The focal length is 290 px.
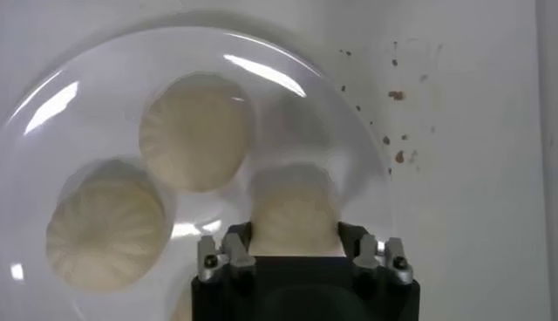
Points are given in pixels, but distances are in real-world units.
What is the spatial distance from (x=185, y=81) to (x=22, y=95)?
0.129m

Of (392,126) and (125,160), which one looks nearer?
(125,160)

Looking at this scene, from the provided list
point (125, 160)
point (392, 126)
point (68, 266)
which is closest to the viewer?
point (68, 266)

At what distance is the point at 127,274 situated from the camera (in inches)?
8.00

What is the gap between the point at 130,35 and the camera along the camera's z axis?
0.201 metres

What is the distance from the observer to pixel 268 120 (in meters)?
0.235

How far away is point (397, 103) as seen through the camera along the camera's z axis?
25.8cm

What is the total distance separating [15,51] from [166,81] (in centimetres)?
12.1

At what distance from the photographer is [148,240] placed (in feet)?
0.690

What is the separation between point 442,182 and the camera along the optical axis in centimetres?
26.8

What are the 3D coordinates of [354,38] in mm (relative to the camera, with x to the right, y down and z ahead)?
(64, -108, 250)

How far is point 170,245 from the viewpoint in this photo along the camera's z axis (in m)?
0.238

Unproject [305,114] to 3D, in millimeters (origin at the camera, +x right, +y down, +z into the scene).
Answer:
(19, -38, 232)

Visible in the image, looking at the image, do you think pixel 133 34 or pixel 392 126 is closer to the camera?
pixel 133 34

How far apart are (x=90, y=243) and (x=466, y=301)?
1.100ft

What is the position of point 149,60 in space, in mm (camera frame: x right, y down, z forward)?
(-98, -74, 209)

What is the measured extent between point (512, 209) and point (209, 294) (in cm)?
29.9

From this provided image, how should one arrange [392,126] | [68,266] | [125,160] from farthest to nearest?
1. [392,126]
2. [125,160]
3. [68,266]

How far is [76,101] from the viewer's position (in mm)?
206

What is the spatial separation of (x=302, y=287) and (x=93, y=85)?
7.85 inches

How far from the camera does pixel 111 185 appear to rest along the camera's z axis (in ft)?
0.692

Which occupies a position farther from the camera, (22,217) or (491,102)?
(491,102)

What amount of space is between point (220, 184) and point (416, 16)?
0.748ft
